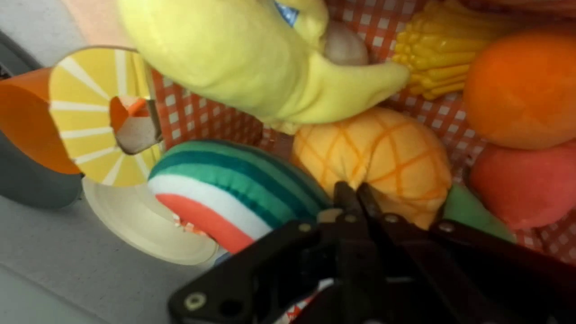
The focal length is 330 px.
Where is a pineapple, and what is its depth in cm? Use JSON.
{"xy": [396, 153], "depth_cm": 16.4}
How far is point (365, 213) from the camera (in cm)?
13.8
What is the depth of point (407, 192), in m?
0.16
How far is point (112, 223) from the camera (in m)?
0.39
